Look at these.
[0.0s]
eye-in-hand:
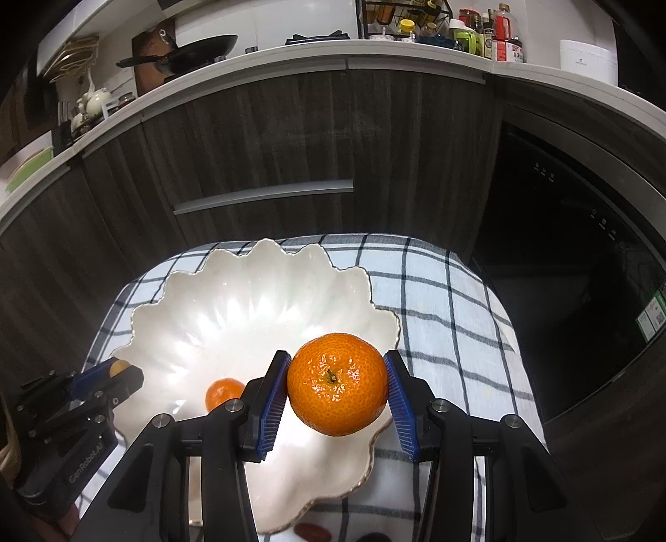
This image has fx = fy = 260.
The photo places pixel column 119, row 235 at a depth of 73 cm.
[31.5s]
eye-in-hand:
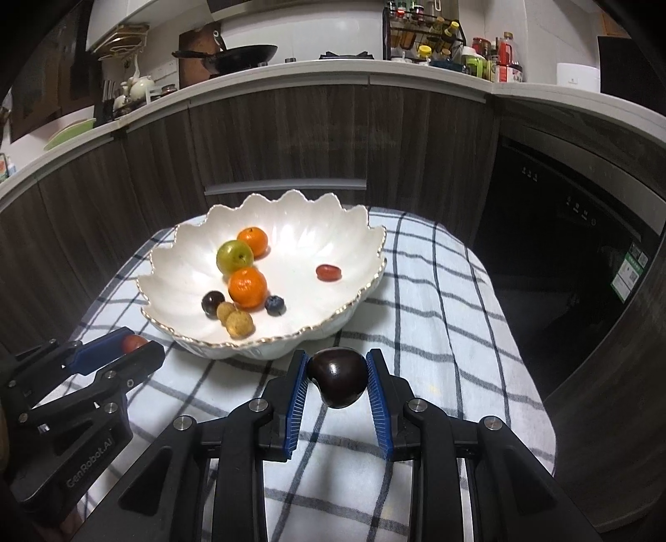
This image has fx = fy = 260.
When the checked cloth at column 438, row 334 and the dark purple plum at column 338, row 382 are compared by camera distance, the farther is the checked cloth.
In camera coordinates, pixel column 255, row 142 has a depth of 69 cm.
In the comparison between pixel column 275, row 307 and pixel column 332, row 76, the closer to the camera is pixel column 275, row 307.
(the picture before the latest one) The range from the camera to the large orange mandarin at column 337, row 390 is 9 cm.
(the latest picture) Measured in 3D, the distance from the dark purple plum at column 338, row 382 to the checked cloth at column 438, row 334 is 16 cm.
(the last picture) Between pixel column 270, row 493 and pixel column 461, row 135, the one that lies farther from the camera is pixel column 461, row 135.
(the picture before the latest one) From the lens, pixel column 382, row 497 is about 15 cm away.
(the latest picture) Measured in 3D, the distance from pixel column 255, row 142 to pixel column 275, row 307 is 67 cm.
